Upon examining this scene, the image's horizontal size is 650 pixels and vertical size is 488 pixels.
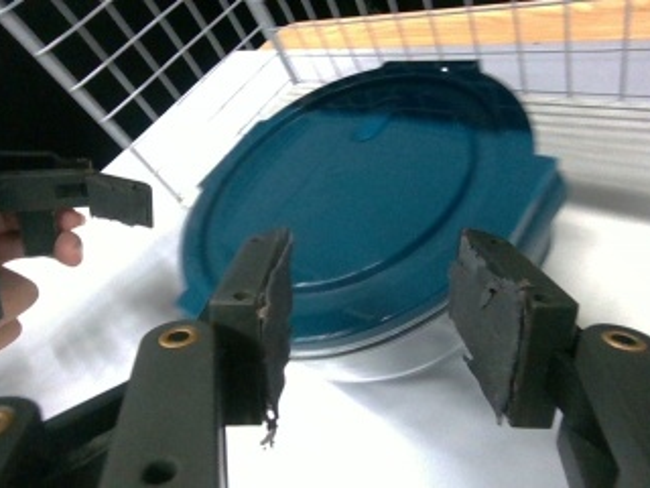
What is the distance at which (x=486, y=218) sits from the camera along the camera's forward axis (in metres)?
0.13

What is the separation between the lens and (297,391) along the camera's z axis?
8.58 inches

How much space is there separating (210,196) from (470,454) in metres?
0.16

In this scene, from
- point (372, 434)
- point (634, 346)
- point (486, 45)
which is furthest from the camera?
point (486, 45)

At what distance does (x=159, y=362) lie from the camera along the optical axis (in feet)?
0.20

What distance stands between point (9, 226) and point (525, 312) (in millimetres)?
278

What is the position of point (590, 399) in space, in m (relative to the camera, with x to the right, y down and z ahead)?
(0.037, 0.022, 0.060)

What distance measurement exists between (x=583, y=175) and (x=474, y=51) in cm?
16.4

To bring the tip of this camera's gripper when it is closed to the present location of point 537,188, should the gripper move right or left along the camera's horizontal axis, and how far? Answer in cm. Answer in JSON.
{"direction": "right", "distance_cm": 5.2}

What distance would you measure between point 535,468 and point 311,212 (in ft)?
0.41

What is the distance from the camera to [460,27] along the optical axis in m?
0.35

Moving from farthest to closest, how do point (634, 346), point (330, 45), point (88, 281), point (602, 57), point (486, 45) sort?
1. point (330, 45)
2. point (88, 281)
3. point (486, 45)
4. point (602, 57)
5. point (634, 346)

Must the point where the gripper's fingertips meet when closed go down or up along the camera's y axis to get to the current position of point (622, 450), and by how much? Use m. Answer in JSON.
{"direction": "down", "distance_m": 0.017}

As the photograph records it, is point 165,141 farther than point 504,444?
Yes

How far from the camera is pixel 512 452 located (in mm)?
163

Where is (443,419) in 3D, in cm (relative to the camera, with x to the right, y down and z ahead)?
(4.9, 7.2, 18.1)

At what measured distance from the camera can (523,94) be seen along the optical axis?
265 millimetres

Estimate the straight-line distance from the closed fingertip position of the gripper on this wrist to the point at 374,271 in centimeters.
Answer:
3.5

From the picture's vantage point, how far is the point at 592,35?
0.912ft

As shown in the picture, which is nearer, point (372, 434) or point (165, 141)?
point (372, 434)

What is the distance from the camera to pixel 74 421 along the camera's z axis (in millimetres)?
63

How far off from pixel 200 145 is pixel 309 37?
17.3cm

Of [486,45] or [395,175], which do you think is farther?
[486,45]

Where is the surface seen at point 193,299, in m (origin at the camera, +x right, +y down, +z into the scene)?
(-0.050, 0.021, 0.168)

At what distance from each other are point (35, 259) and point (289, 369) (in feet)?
1.11

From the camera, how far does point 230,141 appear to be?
41.5 cm

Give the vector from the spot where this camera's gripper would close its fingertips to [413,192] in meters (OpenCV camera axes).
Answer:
(0.023, -0.025, 0.049)
